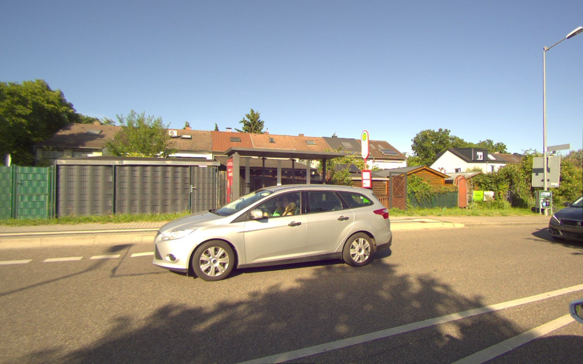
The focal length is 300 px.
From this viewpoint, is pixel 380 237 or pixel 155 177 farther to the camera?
pixel 155 177

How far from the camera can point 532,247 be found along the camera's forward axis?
24.2ft

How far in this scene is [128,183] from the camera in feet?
34.5

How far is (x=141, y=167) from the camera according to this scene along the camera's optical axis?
10.7 metres

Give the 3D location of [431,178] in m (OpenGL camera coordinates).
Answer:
(8.26, 0.31, -17.96)

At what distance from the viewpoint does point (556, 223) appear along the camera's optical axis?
8.57 m

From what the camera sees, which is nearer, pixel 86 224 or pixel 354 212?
pixel 354 212

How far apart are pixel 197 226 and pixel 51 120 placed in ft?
130

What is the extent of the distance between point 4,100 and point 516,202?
42998mm

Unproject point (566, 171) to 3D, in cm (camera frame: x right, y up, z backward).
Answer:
(1810, 80, -1981)

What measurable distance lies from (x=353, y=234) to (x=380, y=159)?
117ft

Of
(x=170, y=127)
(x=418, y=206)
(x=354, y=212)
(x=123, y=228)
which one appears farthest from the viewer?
(x=170, y=127)

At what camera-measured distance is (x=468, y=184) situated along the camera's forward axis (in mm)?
19733

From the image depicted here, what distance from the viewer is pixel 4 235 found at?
6395 mm

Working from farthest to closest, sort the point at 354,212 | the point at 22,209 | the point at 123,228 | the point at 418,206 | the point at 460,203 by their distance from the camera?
1. the point at 460,203
2. the point at 418,206
3. the point at 22,209
4. the point at 123,228
5. the point at 354,212

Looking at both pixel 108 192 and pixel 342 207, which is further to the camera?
pixel 108 192

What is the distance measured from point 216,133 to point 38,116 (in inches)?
699

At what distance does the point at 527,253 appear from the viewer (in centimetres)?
667

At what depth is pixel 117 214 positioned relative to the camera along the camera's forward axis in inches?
378

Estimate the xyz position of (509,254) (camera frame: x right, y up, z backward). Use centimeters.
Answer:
(468, -146, -648)

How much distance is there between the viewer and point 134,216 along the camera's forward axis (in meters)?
9.65

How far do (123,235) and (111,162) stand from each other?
418cm

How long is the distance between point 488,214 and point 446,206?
3012mm
